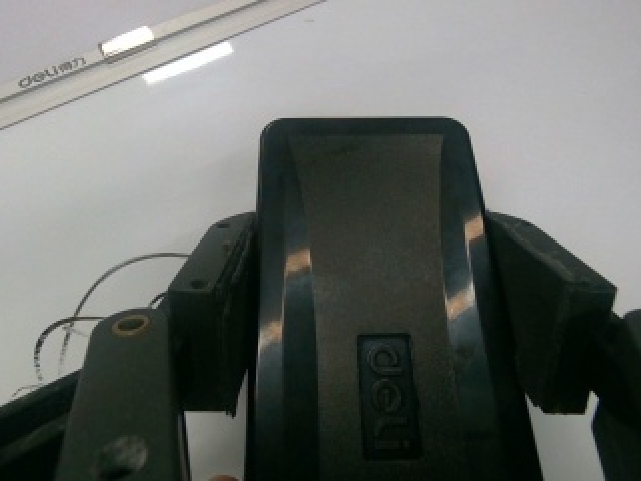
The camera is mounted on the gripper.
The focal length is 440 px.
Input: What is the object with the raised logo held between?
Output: Jaws
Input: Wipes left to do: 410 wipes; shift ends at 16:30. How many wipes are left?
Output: There are 410 wipes left to do.
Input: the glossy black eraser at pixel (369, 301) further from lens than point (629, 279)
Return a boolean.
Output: false
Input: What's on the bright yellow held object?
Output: It's black, with a deli logo.
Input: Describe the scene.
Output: A black object with rounded corners and a deli logo is held in a dark gripper in front of a pale, smooth surface. A light-coloured strip, also marked deli, runs across the top left. Some thin curved wires show at the left.
